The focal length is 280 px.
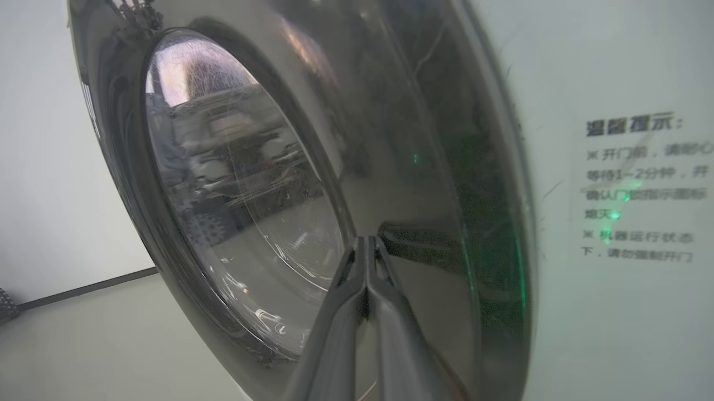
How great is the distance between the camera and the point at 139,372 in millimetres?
763
